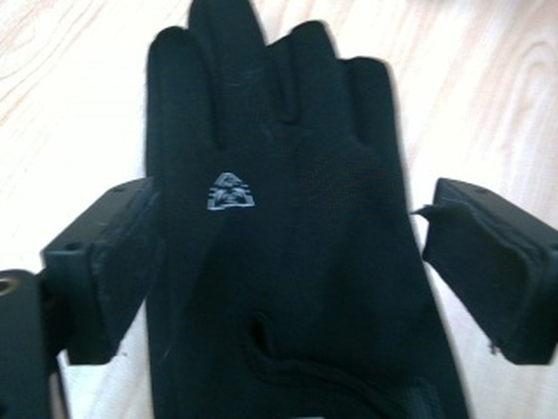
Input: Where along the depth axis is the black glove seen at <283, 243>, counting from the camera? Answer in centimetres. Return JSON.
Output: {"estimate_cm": 15.0}
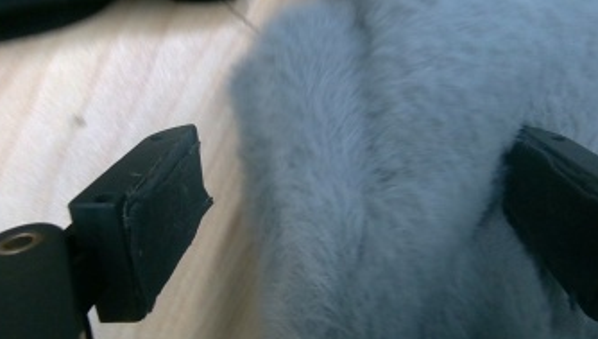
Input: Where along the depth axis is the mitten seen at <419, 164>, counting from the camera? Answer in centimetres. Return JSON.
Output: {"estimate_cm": 9.0}
